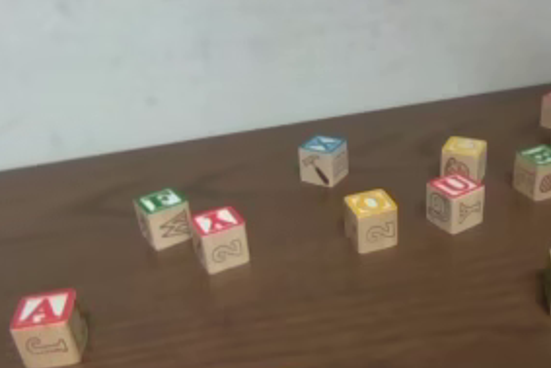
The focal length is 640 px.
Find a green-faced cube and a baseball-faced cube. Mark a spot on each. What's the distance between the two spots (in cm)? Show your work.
Green-faced cube: pixel (160, 207), depth ≈ 43.8 cm
Baseball-faced cube: pixel (47, 322), depth ≈ 33.5 cm
Difference across the image ≈ 6.9 cm
Depth difference = 43.8 - 33.5 = 10.3 cm
Distance = sqrt(difference across the image^2 + depth difference^2) = sqrt(6.9^2 + 10.3^2) = 12.4 cm
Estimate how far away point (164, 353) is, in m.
0.35
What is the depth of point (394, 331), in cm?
36.3
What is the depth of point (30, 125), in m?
0.56
